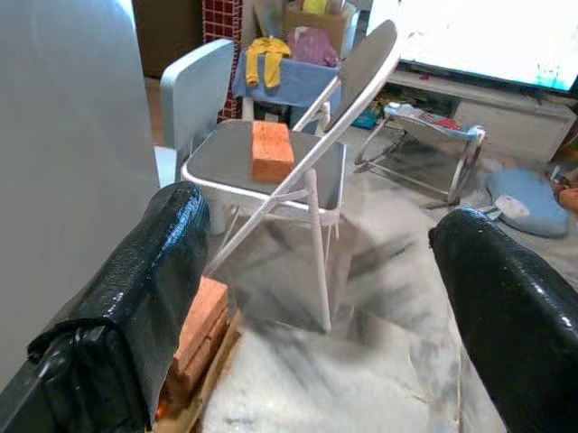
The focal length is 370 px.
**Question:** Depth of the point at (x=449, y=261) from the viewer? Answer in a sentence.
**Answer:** The distance between the camera and the point at (x=449, y=261) comes out to 9.3 centimeters.

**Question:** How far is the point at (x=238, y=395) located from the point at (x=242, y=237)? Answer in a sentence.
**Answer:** Measured in 3D, the distance from the point at (x=238, y=395) to the point at (x=242, y=237) is 36.3 centimeters.

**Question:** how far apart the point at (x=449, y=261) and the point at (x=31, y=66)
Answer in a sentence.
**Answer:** distance from the point at (x=449, y=261) to the point at (x=31, y=66) is roughly 41.3 centimeters

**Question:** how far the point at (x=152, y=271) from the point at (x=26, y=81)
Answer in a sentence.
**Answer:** The direct distance between the point at (x=152, y=271) and the point at (x=26, y=81) works out to 38.5 centimeters.

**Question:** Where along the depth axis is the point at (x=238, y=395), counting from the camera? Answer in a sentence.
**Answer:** Judging by eye, the point at (x=238, y=395) is 83.8 centimeters from the camera.

